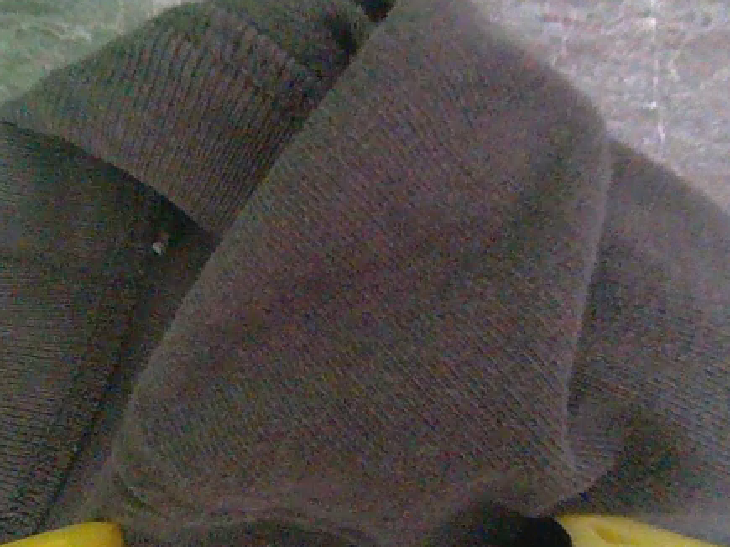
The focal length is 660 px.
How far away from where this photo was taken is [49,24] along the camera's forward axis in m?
0.099

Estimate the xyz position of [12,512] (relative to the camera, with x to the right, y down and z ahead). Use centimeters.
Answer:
(-5.4, 3.7, 9.6)

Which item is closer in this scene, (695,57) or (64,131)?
(64,131)

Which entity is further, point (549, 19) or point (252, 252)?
point (549, 19)

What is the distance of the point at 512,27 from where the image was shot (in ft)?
0.353

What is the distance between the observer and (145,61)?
84 mm

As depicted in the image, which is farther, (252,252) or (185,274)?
(185,274)

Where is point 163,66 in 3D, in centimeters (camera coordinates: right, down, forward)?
(-2.6, -2.7, 8.4)

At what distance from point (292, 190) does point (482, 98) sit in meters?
0.026

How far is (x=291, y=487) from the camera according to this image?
0.080m

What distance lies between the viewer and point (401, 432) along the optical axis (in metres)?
0.080

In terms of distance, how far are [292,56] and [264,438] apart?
4.8 cm

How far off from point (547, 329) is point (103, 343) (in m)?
0.065

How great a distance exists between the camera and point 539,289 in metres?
0.081

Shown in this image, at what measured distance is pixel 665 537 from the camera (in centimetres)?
8.0

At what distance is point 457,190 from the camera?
0.081 m

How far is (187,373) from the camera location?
0.255 ft

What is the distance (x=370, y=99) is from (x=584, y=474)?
0.185ft

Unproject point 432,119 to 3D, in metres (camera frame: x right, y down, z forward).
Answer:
(0.008, -0.018, 0.080)

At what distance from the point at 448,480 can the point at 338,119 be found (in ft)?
0.149

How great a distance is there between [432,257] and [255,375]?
0.026 m
